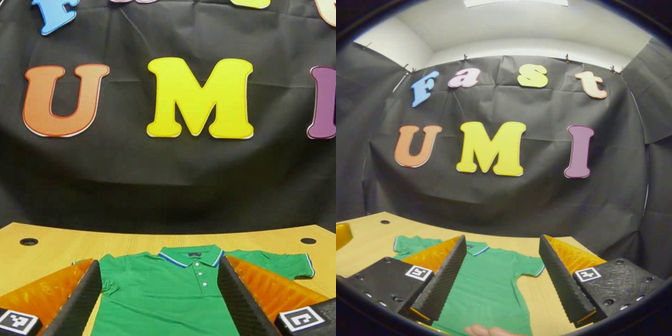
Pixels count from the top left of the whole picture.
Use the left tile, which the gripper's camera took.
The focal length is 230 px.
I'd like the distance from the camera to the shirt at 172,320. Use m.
0.267 m
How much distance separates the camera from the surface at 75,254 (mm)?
457 mm
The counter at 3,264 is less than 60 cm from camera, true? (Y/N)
Y
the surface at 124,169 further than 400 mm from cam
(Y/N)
Y
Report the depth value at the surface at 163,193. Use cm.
61.4 cm
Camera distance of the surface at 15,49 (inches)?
20.8 in
